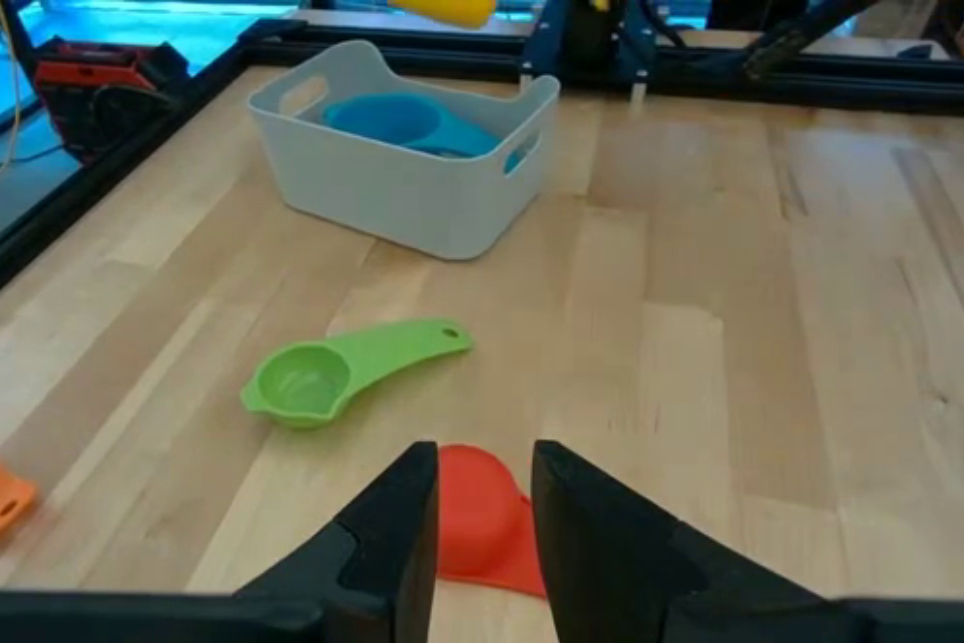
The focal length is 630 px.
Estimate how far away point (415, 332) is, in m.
0.369
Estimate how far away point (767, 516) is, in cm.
29.2
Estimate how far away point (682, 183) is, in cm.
48.7
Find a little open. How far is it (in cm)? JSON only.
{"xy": [481, 514], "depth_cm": 27.2}
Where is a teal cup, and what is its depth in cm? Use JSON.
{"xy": [388, 119], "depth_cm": 48.0}
